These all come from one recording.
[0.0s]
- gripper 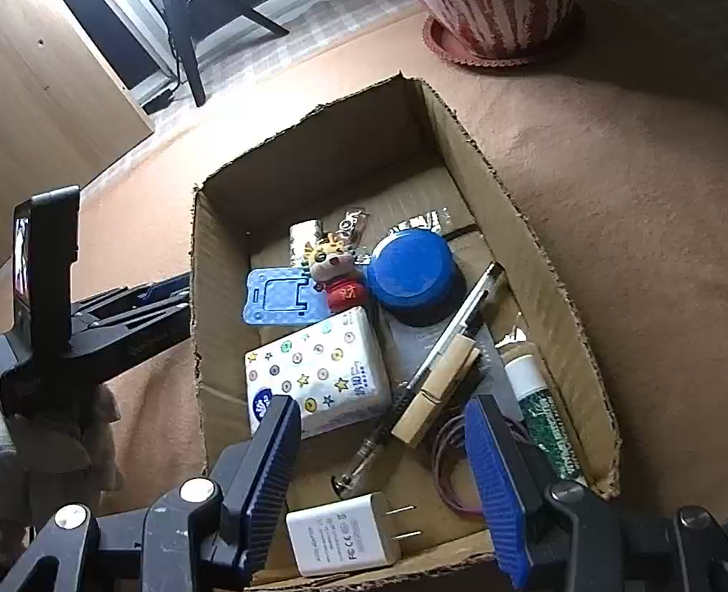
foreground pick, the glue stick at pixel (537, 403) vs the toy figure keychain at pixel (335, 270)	The glue stick
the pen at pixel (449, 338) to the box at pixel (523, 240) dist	6.4 centimetres
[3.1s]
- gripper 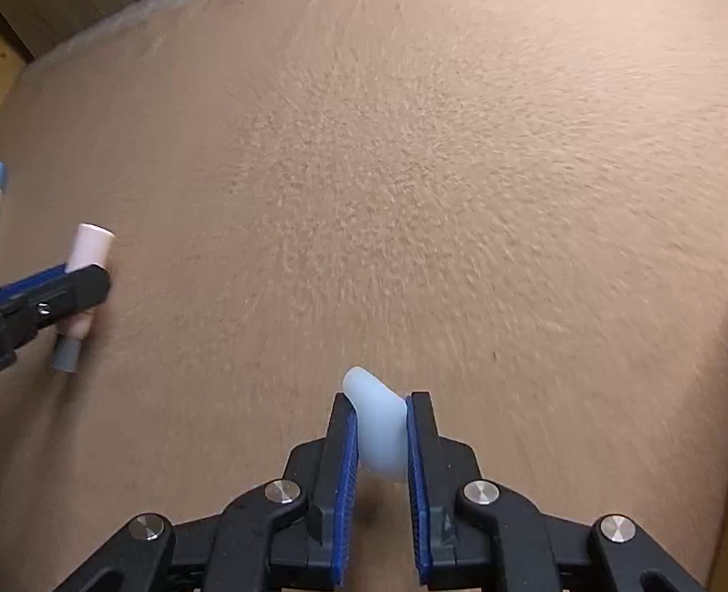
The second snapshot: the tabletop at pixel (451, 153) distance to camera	17.4 centimetres
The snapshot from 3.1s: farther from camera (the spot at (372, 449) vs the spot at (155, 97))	The spot at (155, 97)
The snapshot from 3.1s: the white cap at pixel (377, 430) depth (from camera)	12.1 centimetres
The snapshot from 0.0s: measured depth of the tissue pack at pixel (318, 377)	21.9 centimetres
